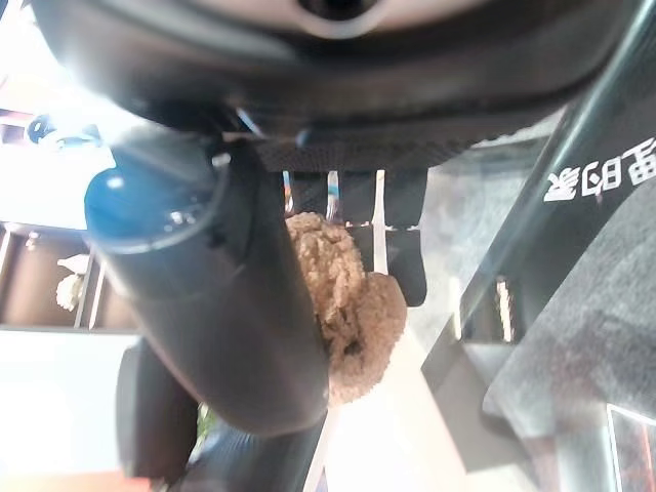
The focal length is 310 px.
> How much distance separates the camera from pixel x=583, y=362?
9.5 in
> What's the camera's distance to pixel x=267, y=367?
2.7 in
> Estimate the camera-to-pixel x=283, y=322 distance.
2.6 in
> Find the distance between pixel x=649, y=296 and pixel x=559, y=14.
9.9 in
